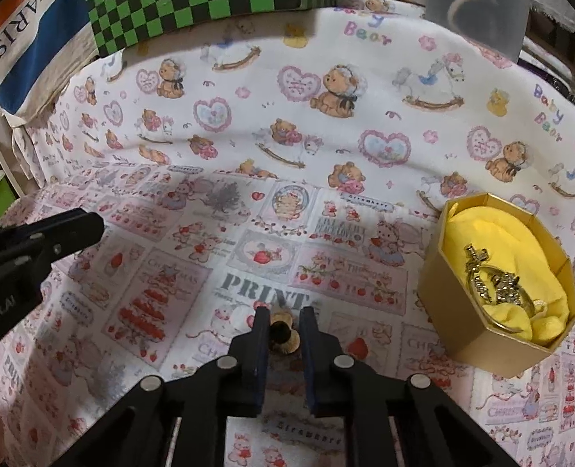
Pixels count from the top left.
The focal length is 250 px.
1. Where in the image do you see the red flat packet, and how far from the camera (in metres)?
Not in the image.
2. How long would a straight line from pixel [415, 80] to pixel [175, 234] be in metres? Just the number.
0.196
3. whether the gold octagonal box is farther from the viewer than pixel [226, 117]
No.
